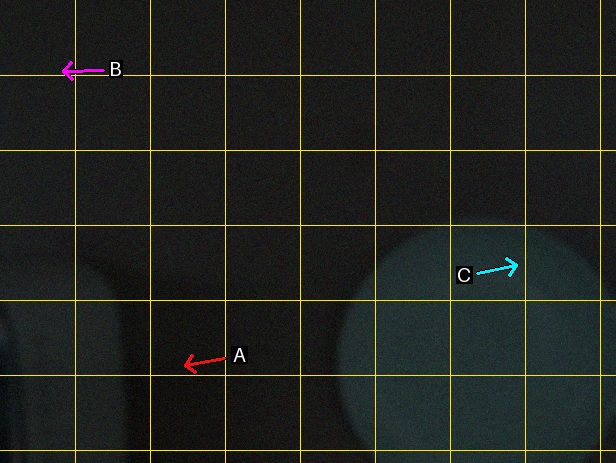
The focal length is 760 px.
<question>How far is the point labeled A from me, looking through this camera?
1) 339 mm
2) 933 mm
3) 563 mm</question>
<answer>3</answer>
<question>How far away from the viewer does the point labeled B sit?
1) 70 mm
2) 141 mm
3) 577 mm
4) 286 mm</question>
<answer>3</answer>
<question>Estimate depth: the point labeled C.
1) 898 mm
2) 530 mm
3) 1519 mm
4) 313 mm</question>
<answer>2</answer>
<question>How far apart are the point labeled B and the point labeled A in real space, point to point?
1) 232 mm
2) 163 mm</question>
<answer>1</answer>
